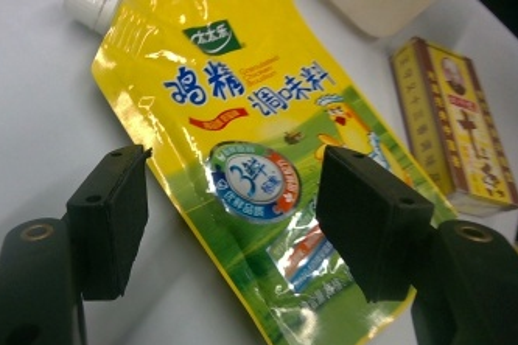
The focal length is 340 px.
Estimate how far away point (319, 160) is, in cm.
15.9
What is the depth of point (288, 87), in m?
0.187
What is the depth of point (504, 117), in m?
0.295
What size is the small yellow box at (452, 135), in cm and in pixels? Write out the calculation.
Physical size ≈ 12.9 cm
Edge pixels: (418, 38), (480, 215)
Size in the image = √((480 − 418)² + (215 − 38)²) = 188 px
